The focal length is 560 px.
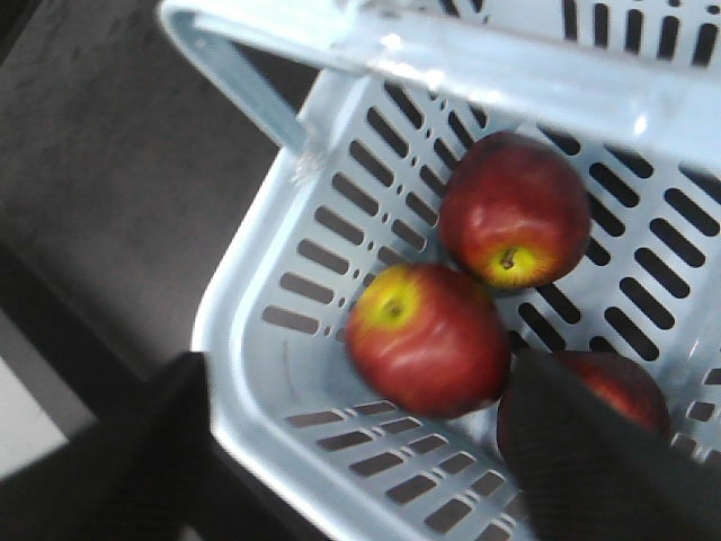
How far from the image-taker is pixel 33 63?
601 millimetres

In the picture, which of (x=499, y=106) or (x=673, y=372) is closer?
(x=499, y=106)

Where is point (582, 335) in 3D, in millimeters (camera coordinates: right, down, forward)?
(121, 44, 307)

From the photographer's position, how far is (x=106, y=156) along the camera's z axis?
0.511m

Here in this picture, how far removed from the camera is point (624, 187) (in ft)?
1.040

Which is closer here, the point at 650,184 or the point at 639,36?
the point at 639,36

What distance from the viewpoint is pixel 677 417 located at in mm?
276

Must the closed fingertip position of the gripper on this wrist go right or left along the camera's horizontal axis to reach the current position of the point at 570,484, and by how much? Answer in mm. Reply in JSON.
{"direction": "right", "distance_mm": 33}

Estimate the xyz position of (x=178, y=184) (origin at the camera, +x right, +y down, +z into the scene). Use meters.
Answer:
(-0.153, -0.058, 0.466)

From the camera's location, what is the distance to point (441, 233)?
296 mm

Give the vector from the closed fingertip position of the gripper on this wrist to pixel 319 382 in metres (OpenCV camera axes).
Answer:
(-0.020, 0.032, 0.147)

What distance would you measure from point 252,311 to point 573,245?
0.154 meters

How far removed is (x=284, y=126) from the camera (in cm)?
19.2

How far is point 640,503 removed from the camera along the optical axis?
6.9 cm

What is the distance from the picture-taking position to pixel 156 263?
45.1 cm

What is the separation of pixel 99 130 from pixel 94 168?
38 millimetres

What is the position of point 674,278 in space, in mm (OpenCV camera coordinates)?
(165, 13, 298)

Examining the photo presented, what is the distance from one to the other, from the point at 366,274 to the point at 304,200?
2.76 inches

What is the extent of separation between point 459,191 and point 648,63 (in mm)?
175

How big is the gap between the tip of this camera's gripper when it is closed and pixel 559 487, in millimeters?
43

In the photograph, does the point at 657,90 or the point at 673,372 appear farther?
the point at 673,372

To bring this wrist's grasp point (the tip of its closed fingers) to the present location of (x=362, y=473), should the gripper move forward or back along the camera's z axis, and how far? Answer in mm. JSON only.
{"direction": "forward", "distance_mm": 94}

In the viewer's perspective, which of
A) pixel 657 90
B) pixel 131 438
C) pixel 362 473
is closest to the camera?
pixel 131 438

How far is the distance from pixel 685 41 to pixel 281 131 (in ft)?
0.646

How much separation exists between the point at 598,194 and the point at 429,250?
0.332ft

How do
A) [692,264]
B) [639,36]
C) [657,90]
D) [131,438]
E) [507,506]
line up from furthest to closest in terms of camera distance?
1. [692,264]
2. [639,36]
3. [507,506]
4. [657,90]
5. [131,438]

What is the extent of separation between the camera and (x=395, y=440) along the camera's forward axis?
255 millimetres
